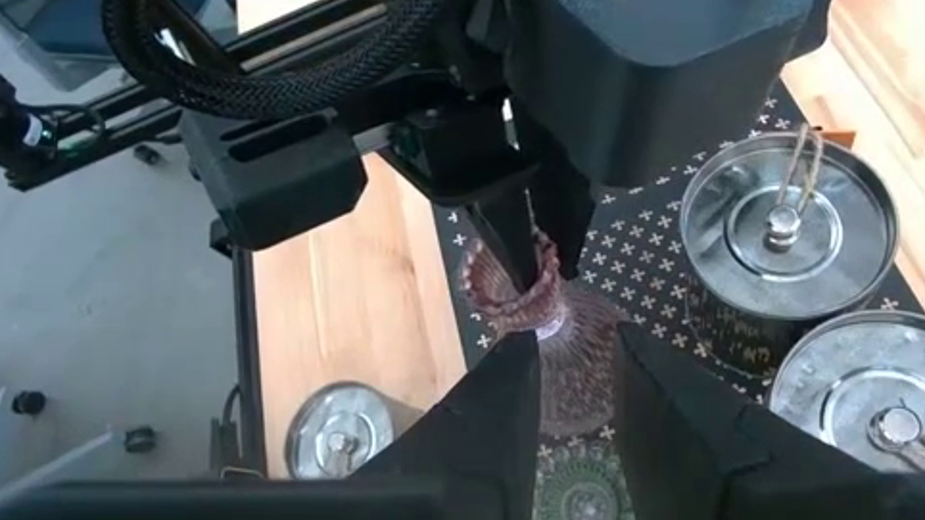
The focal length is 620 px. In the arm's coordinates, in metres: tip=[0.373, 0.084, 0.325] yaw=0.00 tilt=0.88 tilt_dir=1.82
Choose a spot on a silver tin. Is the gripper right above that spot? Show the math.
Silver tin: at (893, 382)
Spot straight below the gripper: (678, 508)
Offset right in the picture: about 0.081 m
Offset up in the picture: about 0.019 m
Picture right, in the arm's axes = (cos(yaw), sin(yaw)) = (cos(0.00), sin(0.00)) = (1.000, 0.000)
Picture up, in the arm's axes = (-sin(yaw), cos(yaw)) = (0.000, 1.000)
Move = offset right * picture right + offset up * picture up = 0.081 * (1.000, 0.000) + 0.019 * (0.000, 1.000) = (0.081, 0.019) m
Target = tip + move = (0.373, 0.084) + (0.081, 0.019) = (0.454, 0.103) m
Distance to move = sqrt(0.081^2 + 0.019^2) = 0.083 m
Lined up (within 0.02 m)? 0.083 >= 0.02, so no
